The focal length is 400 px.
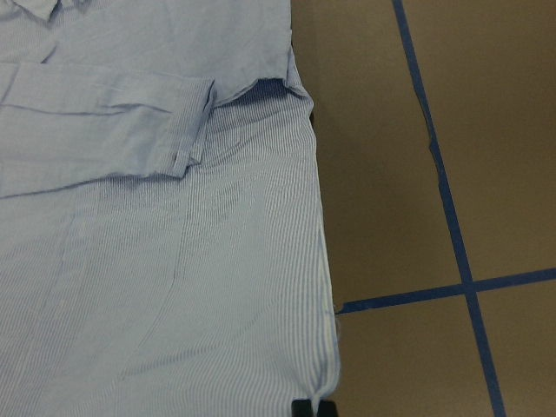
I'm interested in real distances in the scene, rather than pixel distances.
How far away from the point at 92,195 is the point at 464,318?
14.76 inches

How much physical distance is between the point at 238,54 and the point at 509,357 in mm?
385

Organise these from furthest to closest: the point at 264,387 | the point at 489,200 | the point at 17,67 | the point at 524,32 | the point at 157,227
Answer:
the point at 17,67
the point at 524,32
the point at 489,200
the point at 157,227
the point at 264,387

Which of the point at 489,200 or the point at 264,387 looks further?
the point at 489,200

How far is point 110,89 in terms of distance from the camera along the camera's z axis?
0.414m

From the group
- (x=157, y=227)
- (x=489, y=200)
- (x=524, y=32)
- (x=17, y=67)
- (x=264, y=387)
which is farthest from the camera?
(x=17, y=67)

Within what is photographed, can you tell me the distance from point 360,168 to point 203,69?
19.1 centimetres

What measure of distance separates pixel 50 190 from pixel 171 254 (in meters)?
0.160

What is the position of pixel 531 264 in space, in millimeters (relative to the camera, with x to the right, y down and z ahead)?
(233, 53, 371)

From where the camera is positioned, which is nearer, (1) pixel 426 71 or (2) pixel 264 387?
(2) pixel 264 387

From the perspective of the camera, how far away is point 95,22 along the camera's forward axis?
0.454 m

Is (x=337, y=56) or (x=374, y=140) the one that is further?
(x=337, y=56)

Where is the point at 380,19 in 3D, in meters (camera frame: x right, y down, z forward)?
(0.114, -0.211, 0.452)

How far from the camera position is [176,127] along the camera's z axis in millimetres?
394

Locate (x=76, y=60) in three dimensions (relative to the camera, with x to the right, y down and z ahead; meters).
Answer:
(-0.224, -0.163, 0.445)

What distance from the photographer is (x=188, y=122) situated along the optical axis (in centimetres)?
39.4

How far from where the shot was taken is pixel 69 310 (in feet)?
1.167

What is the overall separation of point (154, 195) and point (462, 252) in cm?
30.2

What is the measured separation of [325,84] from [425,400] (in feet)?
1.090

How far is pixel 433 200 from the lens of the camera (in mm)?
400

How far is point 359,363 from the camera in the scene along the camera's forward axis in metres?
0.380

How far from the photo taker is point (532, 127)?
1.301 ft

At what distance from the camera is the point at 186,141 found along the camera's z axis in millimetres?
391
